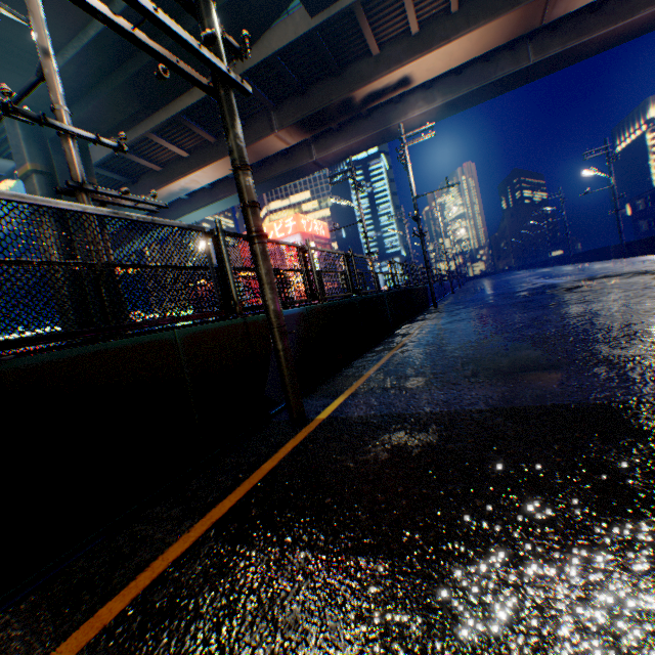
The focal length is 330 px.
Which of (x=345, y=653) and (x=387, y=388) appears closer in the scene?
(x=345, y=653)

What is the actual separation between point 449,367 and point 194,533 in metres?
3.89

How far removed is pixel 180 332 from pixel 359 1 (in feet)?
60.0

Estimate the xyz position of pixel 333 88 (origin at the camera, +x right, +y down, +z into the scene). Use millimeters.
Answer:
(320, -13590, 18625)

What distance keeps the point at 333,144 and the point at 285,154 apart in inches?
156

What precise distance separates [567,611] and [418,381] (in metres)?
3.37

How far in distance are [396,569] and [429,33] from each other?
22.1m

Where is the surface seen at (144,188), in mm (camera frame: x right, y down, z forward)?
(-14085, -10692, 25250)

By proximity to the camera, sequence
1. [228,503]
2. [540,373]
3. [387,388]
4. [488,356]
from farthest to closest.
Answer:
[488,356], [387,388], [540,373], [228,503]

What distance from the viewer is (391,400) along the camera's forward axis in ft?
12.9

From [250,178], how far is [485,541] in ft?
12.7

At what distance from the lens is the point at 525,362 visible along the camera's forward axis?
4289mm

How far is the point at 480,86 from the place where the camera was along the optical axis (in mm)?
20297

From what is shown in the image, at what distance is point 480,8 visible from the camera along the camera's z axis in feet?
50.3

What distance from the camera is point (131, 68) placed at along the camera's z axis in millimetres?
13953

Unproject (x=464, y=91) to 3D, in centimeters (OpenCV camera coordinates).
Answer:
(863, -1490, 2069)

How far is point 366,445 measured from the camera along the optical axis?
287 cm

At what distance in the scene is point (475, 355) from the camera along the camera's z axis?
5.26 m

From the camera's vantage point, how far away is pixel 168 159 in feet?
77.0

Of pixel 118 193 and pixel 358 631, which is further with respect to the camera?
pixel 118 193

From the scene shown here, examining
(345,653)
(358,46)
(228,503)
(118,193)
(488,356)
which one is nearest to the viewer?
(345,653)

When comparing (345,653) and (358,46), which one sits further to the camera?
(358,46)

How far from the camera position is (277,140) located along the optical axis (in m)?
21.3
